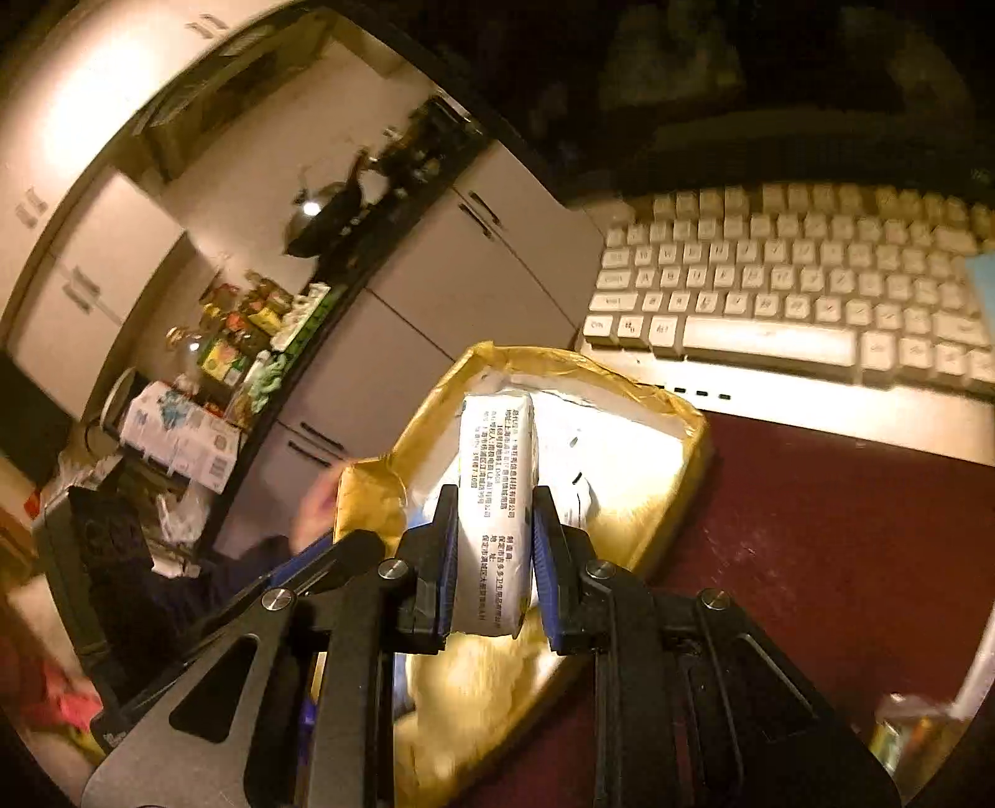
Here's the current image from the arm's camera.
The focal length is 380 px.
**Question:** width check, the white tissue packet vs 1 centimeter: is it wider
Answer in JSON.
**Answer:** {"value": true}

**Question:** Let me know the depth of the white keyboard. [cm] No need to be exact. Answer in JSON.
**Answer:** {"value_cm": 16}

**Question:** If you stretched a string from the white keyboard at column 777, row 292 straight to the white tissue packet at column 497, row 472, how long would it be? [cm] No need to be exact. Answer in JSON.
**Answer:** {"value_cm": 18}

